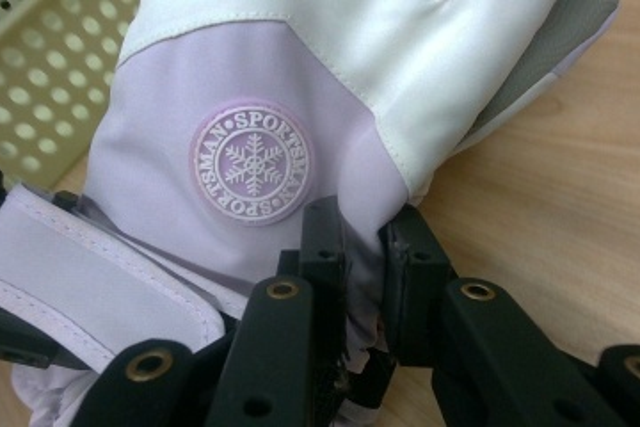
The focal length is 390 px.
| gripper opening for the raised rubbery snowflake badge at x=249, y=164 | 2.9 centimeters |
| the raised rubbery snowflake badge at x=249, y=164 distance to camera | 9.2 centimeters |
